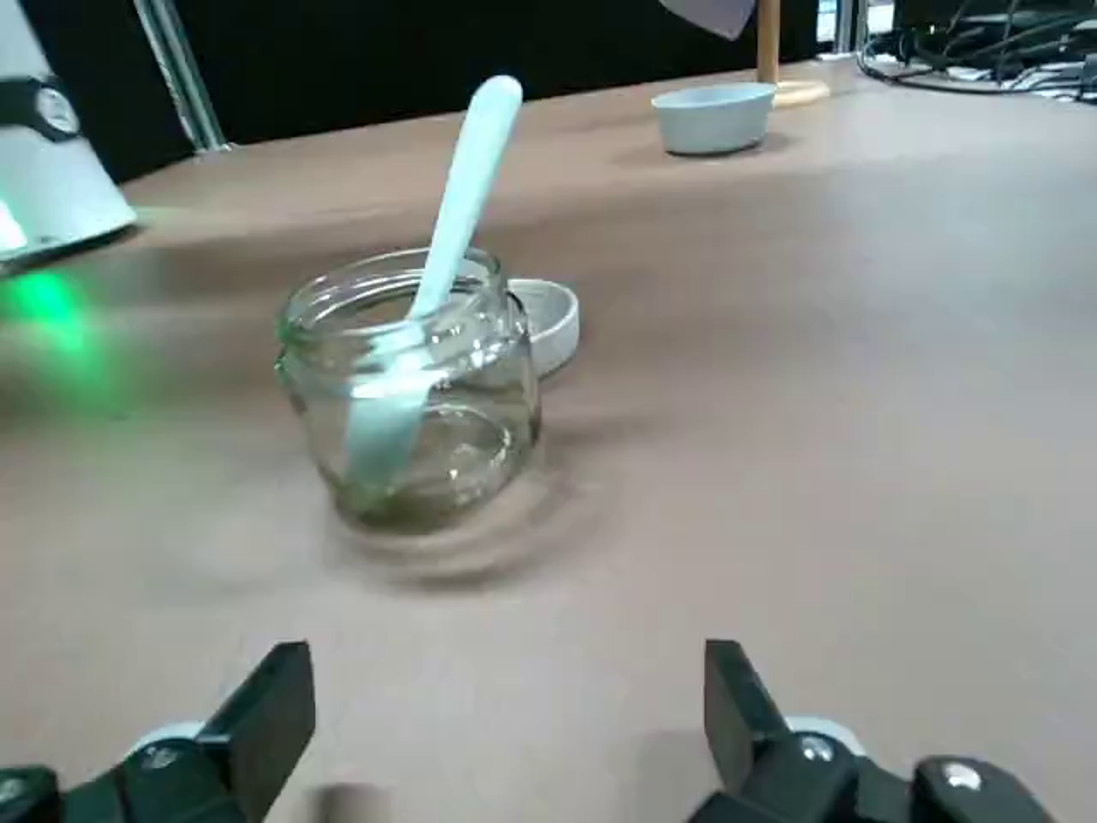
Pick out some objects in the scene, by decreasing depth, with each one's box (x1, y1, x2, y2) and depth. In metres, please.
- wooden stand: [758, 0, 830, 108], 0.810 m
- black cable bundle: [855, 0, 1097, 101], 0.782 m
- white device: [0, 0, 135, 262], 0.617 m
- light blue bowl: [651, 82, 776, 154], 0.612 m
- white round lid: [507, 278, 581, 377], 0.323 m
- clear glass jar: [278, 250, 540, 533], 0.211 m
- light blue spatula: [346, 75, 523, 492], 0.208 m

